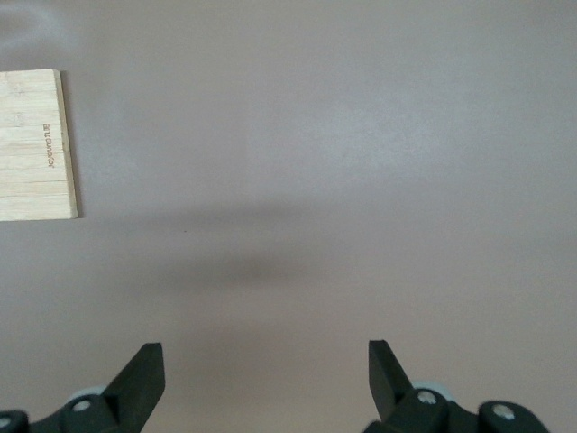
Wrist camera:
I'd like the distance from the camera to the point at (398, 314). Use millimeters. 571 mm
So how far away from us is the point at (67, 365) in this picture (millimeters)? 633 mm
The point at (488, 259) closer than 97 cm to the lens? Yes
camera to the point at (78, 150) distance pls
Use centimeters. 57.6 cm
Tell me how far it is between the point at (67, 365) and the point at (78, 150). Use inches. 15.4 in
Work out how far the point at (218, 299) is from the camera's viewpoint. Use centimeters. 59.3 cm
